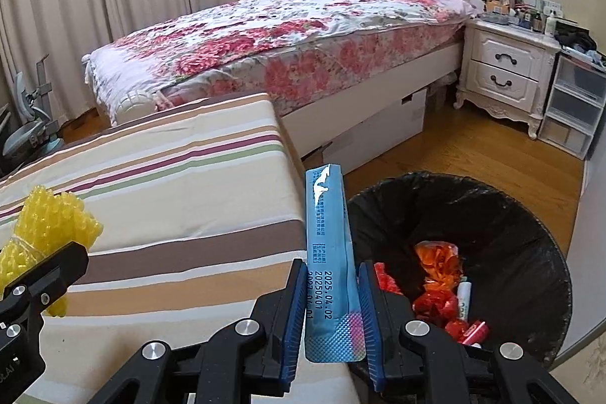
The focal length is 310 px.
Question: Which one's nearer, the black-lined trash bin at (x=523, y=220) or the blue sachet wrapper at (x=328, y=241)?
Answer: blue sachet wrapper

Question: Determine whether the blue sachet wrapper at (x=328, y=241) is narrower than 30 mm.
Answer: yes

